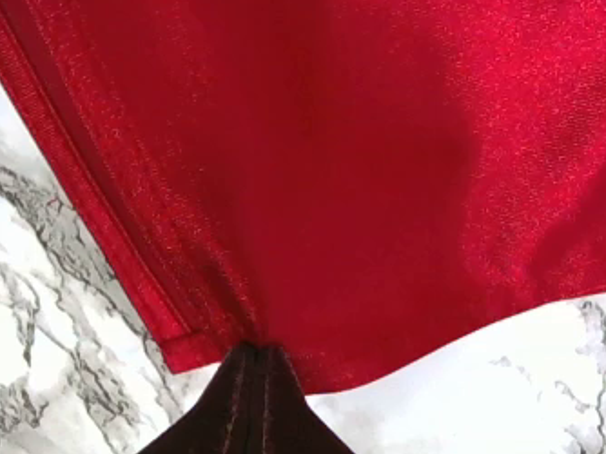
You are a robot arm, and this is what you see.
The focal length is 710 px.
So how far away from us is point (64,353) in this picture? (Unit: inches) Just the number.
7.5
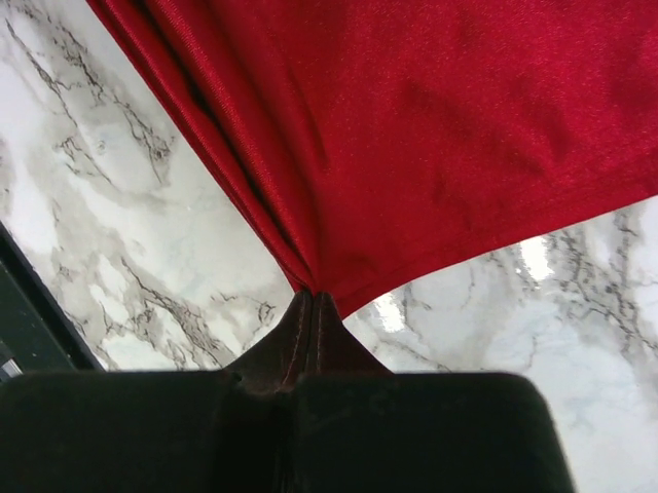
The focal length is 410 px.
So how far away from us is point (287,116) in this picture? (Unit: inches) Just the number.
6.0
